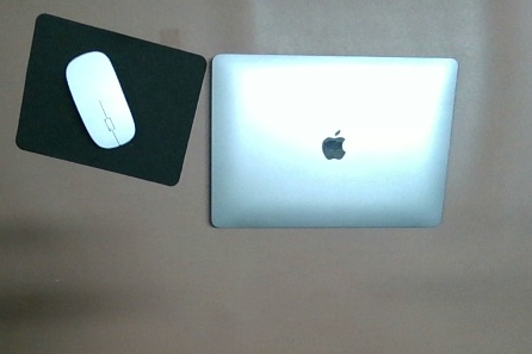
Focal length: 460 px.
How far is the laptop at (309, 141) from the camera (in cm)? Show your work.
Real span: about 30.2 cm
Edge pixels: (211, 141), (449, 141)
Span in pixels = 449 - 211 = 238 px
Depth = focal length * real span / span in pixels = 460 * 30.2 / 238 = 58.4 cm
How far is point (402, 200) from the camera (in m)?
0.598
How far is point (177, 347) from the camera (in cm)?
63.3
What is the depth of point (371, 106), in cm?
57.1
